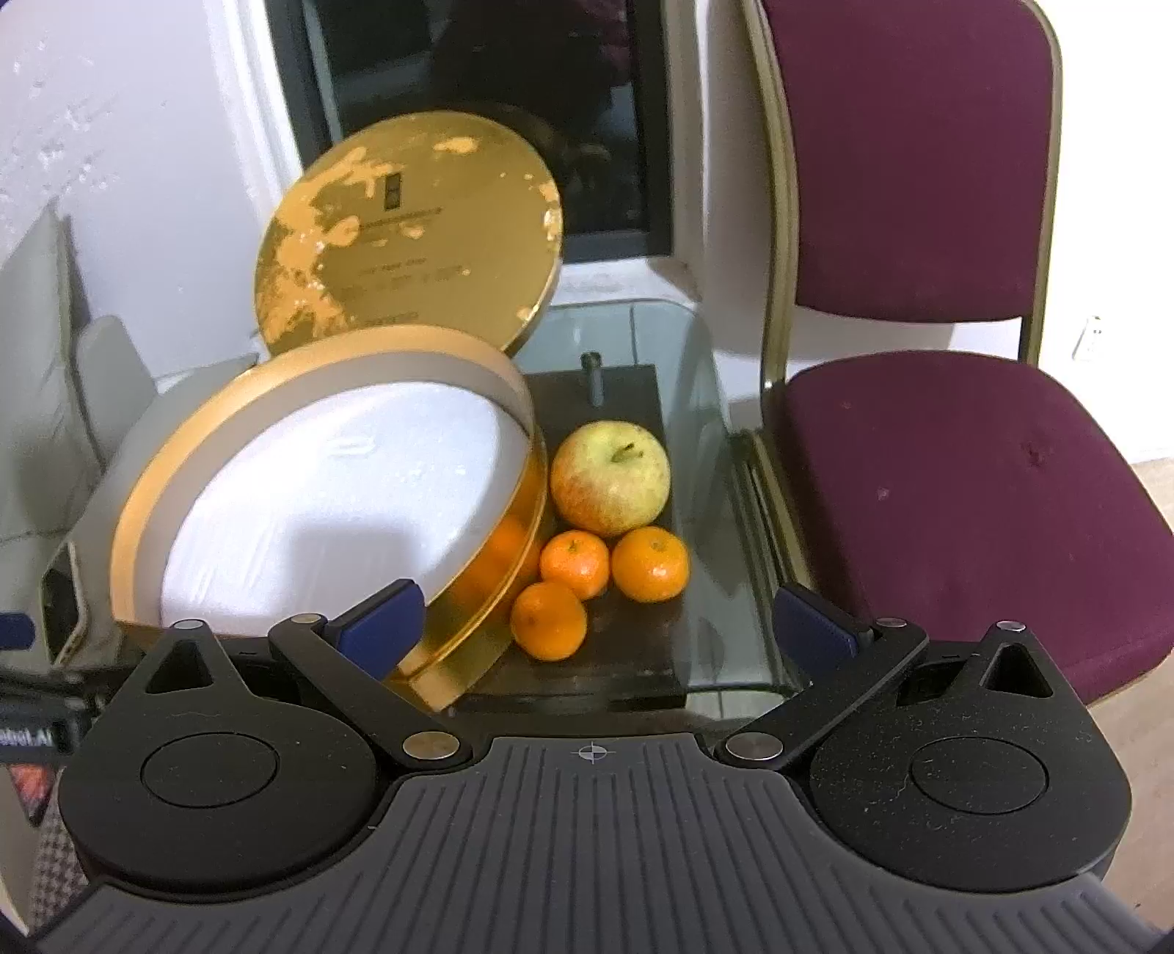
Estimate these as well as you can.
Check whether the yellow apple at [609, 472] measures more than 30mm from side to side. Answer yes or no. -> Yes.
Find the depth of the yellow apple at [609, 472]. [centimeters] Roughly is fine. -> 34cm.
